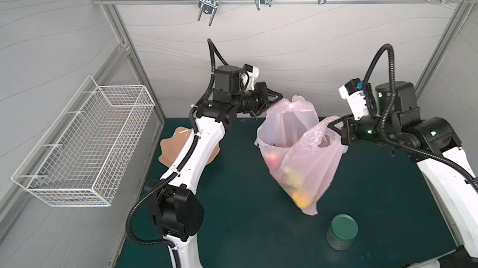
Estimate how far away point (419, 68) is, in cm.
107.3
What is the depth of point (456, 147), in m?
0.444
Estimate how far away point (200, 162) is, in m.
0.538
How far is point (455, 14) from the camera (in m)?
0.894
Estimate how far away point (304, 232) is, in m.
0.887
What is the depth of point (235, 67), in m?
0.661
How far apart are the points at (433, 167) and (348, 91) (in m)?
0.247
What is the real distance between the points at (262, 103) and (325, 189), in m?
0.358
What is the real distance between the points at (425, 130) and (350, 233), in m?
0.447
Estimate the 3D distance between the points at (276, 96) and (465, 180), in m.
0.516
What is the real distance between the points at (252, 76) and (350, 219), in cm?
53.8
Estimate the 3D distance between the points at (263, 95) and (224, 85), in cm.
12.1
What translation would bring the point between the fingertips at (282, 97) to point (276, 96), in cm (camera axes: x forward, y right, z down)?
-1.0, -2.1, -0.1
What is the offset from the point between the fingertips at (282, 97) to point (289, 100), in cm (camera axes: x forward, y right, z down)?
-3.0, 1.8, 1.3
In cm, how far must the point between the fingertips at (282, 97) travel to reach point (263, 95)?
10.1
